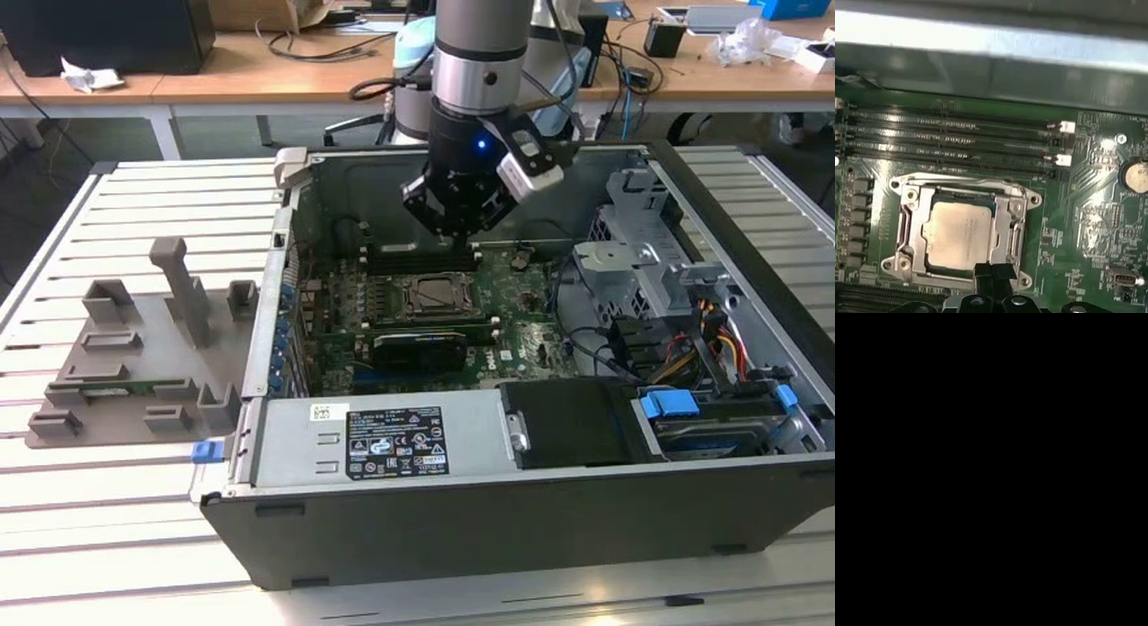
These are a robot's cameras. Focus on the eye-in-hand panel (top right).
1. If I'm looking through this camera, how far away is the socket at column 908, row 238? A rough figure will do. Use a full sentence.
The picture puts the socket at column 908, row 238 at a depth of 228 mm.
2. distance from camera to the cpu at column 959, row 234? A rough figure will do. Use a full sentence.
Looking through the camera, the cpu at column 959, row 234 is about 225 mm away.
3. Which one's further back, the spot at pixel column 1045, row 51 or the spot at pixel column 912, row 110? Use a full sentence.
Of the spot at pixel column 1045, row 51 and the spot at pixel column 912, row 110, the one farther from the camera is the spot at pixel column 912, row 110.
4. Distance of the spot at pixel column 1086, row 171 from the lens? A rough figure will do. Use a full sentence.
The distance between the camera and the spot at pixel column 1086, row 171 comes out to 234 mm.
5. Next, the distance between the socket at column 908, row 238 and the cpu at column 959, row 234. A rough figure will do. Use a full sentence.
The direct distance between the socket at column 908, row 238 and the cpu at column 959, row 234 works out to 35 mm.
